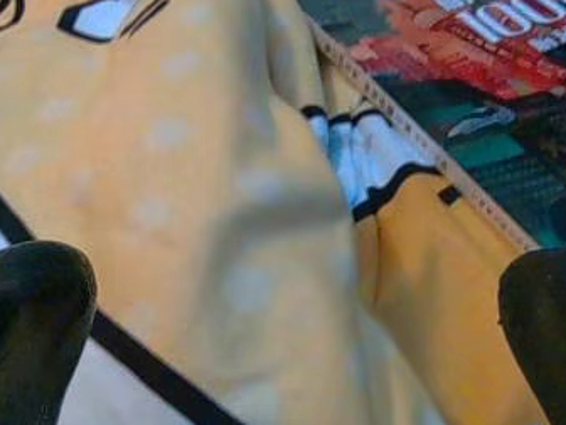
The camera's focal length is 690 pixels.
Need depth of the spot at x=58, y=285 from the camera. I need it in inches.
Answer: 3.5
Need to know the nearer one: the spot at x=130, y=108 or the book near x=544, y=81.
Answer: spot at x=130, y=108
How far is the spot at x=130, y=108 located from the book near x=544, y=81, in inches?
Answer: 6.5
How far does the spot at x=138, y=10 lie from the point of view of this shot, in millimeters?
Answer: 242
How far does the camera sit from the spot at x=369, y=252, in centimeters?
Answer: 22.1
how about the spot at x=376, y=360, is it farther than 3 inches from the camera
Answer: Yes.
